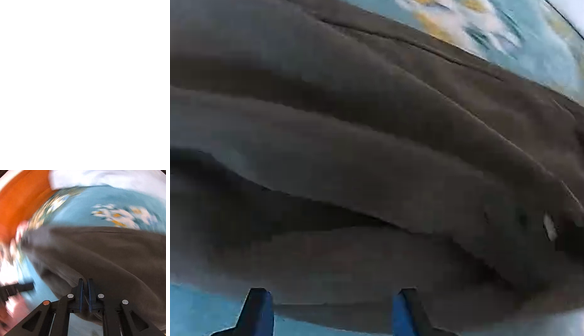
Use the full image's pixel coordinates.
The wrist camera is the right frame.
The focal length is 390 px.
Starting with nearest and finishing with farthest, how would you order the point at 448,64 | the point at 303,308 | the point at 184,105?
the point at 184,105 → the point at 303,308 → the point at 448,64

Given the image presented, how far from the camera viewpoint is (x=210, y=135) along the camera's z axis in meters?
0.149

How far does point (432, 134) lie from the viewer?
0.650 feet

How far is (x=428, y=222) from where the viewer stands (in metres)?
0.196

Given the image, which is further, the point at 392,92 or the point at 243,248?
the point at 392,92

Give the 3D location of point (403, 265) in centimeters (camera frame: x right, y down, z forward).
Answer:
(1.5, 5.1, 19.9)

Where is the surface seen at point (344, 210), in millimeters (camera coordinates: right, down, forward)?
(-16, 21, 190)

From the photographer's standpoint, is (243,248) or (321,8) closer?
(243,248)

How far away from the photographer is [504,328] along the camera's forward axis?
24.9 centimetres

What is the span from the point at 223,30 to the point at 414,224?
0.134 metres

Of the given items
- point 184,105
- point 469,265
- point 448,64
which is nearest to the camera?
point 184,105

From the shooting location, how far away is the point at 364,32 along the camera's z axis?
245mm

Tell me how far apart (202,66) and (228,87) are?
0.016 metres

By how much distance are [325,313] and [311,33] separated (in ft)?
0.443

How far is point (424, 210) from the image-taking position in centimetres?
19.4

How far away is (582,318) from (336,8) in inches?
13.59

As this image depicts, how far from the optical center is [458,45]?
311 mm

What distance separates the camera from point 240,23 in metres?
0.165

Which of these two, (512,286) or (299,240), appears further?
(512,286)

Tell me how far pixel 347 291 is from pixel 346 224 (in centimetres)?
3.3

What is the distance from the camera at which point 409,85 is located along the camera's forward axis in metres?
0.194

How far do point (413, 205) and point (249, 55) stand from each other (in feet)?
0.352

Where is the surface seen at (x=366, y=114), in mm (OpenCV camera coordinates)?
(-5, -26, 189)
